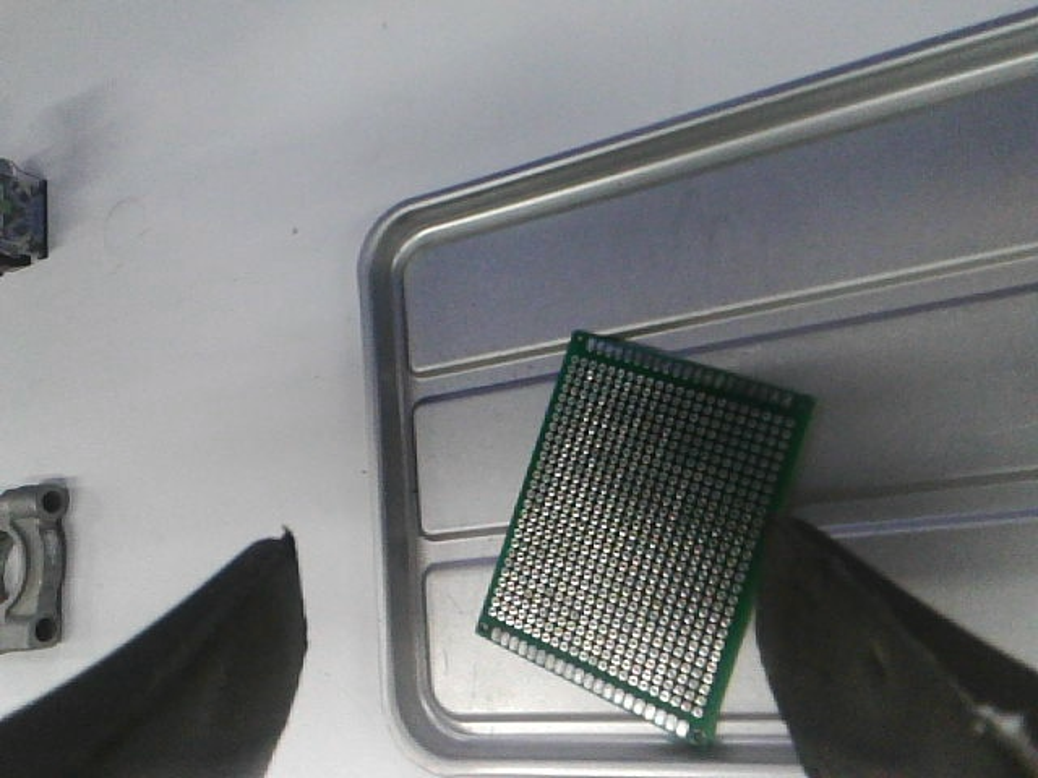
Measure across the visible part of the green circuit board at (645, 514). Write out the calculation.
Real size ≈ 8.1 cm
Endpoints: (592, 691), (691, 364)
Size in pixels = √((691 − 592)² + (691 − 364)²) = 342 px
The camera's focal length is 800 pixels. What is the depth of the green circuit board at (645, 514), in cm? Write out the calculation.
Distance from the camera = focal length × real size / size in pixels = 800 × 8.1 / 342 = 18.9 cm
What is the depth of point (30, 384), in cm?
29.3
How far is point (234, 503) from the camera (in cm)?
24.6
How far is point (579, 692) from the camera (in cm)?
19.1
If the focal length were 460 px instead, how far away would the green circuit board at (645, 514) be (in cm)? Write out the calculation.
Distance from the camera = focal length × real size / size in pixels = 460 × 8.1 / 342 = 10.9 cm
